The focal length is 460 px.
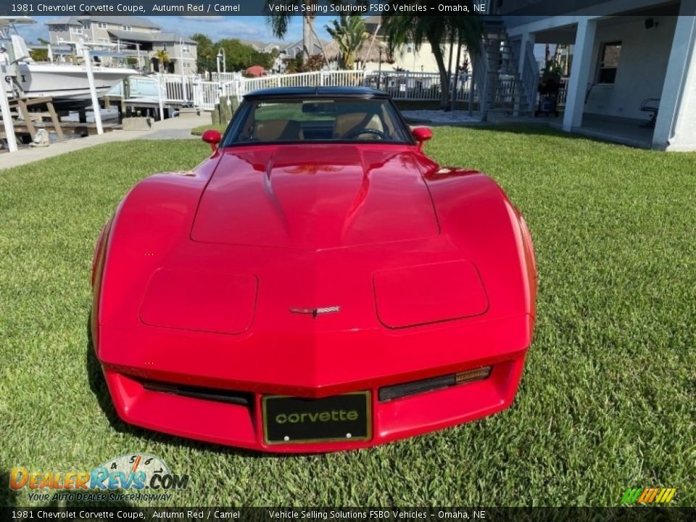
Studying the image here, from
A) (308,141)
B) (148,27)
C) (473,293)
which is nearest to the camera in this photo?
(473,293)

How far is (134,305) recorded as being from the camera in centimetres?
155

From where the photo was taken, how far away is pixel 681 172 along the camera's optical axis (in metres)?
6.52

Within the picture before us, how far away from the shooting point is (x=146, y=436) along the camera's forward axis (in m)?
1.84

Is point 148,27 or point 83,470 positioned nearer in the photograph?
point 83,470

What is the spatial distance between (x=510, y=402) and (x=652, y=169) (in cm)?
662

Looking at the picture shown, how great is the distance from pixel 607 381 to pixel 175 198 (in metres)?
2.12

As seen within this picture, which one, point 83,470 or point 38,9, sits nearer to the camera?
point 83,470

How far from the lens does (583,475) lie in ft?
5.35

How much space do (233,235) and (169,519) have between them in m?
0.99

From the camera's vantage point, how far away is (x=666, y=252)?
3578 mm

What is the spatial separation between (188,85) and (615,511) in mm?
19724

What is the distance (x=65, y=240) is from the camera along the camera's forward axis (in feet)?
13.0

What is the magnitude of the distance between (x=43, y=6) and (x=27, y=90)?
7.56ft

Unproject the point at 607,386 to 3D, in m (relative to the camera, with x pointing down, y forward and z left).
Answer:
(0.57, 2.08, -1.18)

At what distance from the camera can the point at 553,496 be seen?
5.13ft

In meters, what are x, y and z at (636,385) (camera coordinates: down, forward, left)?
(0.56, 2.09, -1.31)

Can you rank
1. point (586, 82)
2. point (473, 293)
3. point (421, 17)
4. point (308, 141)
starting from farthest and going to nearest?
point (421, 17) > point (586, 82) > point (308, 141) > point (473, 293)

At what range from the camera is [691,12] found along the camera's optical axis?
773 cm

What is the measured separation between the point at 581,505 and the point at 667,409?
72 cm

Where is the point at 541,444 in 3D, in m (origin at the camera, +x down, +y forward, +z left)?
(0.70, 1.76, -0.74)

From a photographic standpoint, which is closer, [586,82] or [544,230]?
[544,230]

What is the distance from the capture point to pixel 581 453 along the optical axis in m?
1.72
